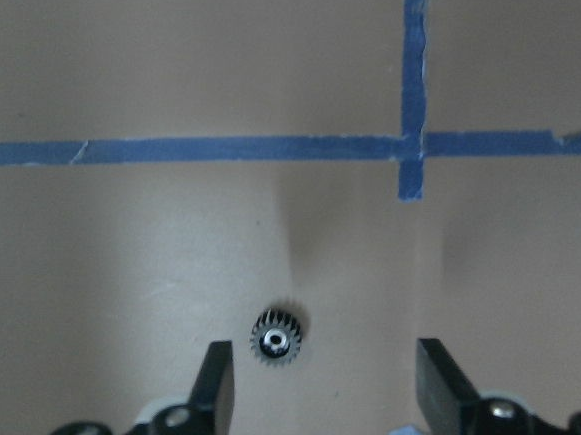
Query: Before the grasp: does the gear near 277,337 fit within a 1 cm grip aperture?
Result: no
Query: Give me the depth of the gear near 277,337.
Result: 8.0 in
